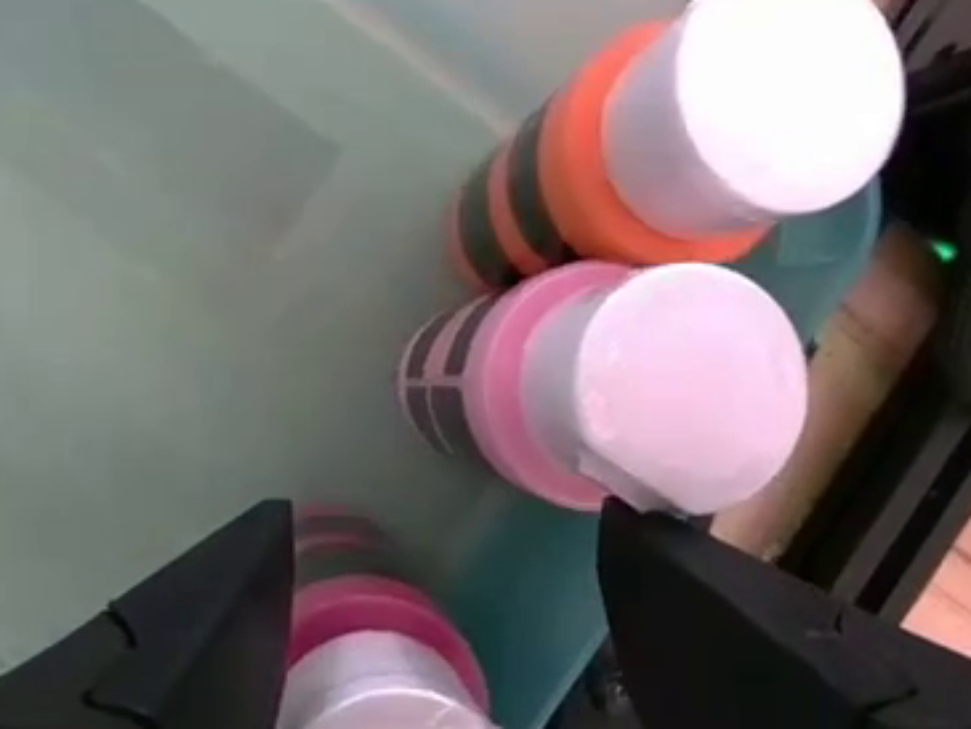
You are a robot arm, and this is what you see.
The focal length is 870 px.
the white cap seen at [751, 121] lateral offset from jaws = right 2.8 cm
